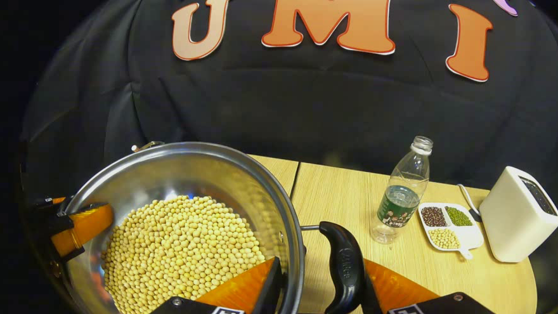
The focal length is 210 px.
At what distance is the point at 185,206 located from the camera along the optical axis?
227 mm

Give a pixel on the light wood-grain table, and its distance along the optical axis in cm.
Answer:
[350,205], 41.6 cm

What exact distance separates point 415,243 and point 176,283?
0.403m

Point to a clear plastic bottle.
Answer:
(401, 193)

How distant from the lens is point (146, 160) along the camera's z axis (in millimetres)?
218

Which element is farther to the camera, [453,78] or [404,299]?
[453,78]

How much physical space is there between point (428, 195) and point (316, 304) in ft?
1.383

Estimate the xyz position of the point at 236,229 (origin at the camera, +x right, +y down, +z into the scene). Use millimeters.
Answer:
(-48, 86, 201)

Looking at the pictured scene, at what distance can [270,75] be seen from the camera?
1.828 feet

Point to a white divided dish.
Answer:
(451, 228)

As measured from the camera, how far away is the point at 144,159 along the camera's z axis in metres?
0.217

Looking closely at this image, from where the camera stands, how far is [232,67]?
555 mm

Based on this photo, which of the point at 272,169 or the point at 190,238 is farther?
the point at 272,169

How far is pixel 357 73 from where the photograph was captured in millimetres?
485

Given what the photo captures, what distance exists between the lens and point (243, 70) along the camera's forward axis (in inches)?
21.99

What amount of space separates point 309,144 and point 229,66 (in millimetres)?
386

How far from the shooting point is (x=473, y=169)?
466 millimetres

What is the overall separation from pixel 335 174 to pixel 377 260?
30.0 centimetres

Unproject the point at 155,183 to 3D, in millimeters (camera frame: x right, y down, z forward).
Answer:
(-166, 35, 231)

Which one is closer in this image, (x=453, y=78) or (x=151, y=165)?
(x=151, y=165)
